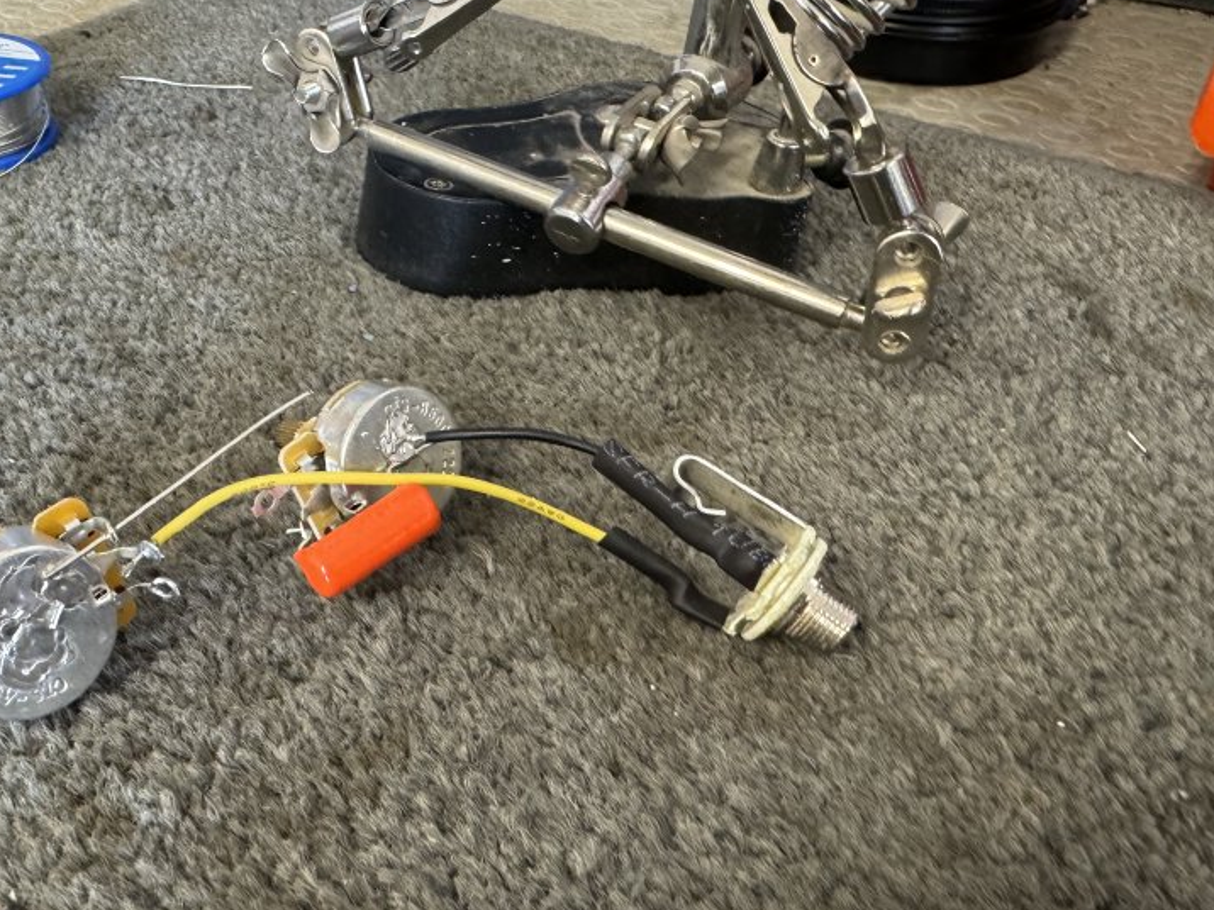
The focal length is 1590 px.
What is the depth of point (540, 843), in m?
0.284
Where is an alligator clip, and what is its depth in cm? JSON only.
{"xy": [789, 44], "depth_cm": 34.4}
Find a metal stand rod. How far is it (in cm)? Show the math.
Location: (619, 227)
Edge pixels: (358, 126), (863, 319)
Size in pixels = sqrt((863 - 358)^2 + (319 - 126)^2) = 541 px
Real size: about 11.9 cm
Depth = focal length * real size / size in pixels = 1590 * 11.9 / 541 = 35.0 cm
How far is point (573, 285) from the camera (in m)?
0.419
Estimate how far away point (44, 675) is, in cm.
29.4
